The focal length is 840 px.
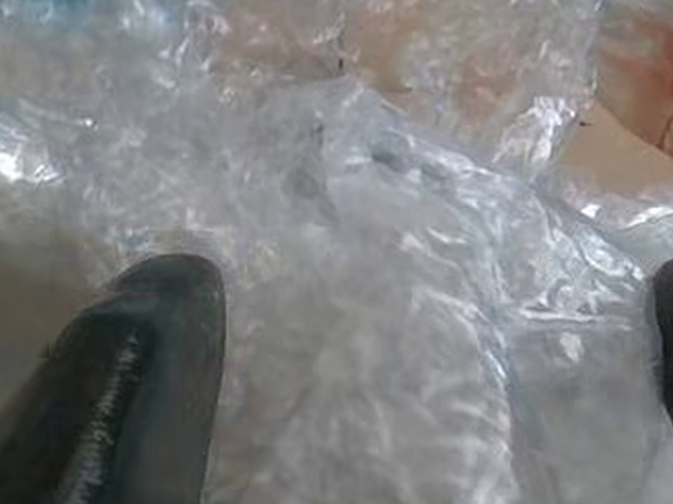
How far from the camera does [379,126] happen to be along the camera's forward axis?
0.113 metres

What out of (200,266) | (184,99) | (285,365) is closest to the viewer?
(200,266)

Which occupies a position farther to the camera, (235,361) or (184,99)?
(184,99)

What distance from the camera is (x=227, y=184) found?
11.6 centimetres

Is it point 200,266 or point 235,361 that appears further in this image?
point 235,361

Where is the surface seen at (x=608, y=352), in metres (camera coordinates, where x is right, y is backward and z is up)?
(0.031, -0.094, -0.012)

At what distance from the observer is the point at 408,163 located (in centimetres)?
10.9

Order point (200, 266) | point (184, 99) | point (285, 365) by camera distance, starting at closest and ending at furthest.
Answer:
point (200, 266)
point (285, 365)
point (184, 99)

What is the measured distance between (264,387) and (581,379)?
0.035 metres

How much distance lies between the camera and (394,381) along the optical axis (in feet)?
0.281

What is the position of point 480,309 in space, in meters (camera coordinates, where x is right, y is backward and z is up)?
(0.016, -0.093, -0.007)

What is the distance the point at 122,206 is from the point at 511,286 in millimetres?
55

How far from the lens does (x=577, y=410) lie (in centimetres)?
9.0

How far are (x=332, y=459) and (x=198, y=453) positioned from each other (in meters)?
0.015

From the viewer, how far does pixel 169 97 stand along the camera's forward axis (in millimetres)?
127

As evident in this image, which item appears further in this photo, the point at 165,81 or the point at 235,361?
the point at 165,81

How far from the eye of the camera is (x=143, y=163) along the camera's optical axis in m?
0.119

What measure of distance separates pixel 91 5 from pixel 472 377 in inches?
3.39

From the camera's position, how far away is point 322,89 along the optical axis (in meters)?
0.118

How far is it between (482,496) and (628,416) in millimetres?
25

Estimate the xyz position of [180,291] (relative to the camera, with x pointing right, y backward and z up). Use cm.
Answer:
(-1.3, -6.6, -0.3)

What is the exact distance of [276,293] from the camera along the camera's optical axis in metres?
0.102
